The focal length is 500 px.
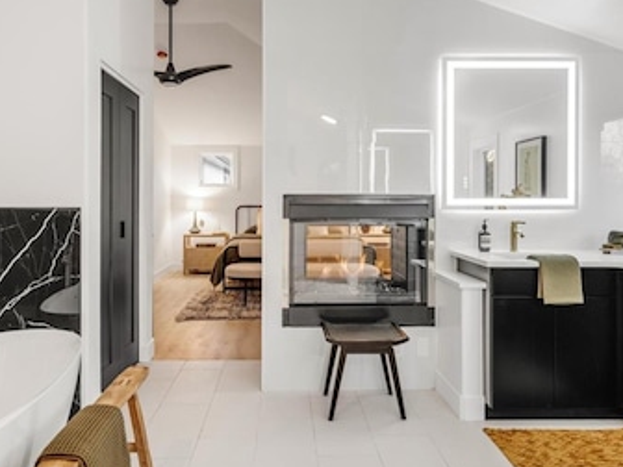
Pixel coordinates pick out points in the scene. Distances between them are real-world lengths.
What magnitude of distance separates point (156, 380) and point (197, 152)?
5765 millimetres

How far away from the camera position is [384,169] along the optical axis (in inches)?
133

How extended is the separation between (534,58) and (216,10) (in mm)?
3356

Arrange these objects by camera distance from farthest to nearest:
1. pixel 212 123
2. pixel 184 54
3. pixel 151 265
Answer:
pixel 212 123 > pixel 184 54 > pixel 151 265

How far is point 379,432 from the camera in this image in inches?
112

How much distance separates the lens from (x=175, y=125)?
816cm

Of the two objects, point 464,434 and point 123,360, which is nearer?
point 464,434

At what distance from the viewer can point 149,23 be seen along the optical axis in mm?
3677

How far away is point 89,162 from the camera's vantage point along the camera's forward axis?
2.58 meters

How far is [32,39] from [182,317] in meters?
3.44

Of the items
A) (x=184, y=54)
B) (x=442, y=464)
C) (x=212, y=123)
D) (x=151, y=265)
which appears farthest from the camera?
(x=212, y=123)

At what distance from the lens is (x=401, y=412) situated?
117 inches

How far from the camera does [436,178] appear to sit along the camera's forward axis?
3414 mm

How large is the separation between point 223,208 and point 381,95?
584 cm

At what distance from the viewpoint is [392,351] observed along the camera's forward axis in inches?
119

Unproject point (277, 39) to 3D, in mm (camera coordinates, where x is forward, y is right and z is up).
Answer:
(3230, -238, 1301)

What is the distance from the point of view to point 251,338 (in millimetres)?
4619

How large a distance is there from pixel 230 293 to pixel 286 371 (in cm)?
338

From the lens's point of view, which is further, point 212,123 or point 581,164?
point 212,123

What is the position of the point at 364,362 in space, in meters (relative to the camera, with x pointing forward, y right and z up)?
(3.43, 0.34, -0.86)

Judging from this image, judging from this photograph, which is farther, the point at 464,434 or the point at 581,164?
the point at 581,164

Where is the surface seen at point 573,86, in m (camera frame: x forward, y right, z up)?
(3.43, 1.78, 1.02)

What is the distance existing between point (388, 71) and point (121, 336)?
2577mm
